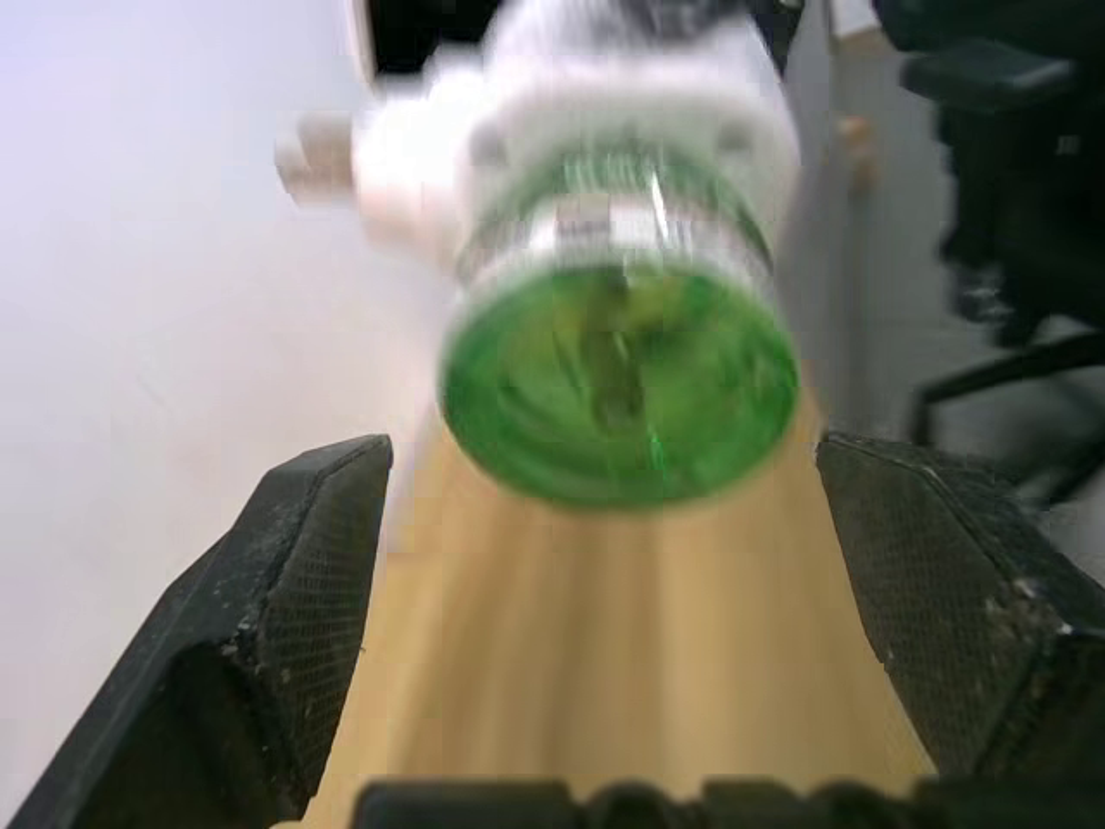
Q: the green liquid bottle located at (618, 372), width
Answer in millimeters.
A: 45 millimeters.
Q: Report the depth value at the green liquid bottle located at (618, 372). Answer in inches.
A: 3.8 inches.
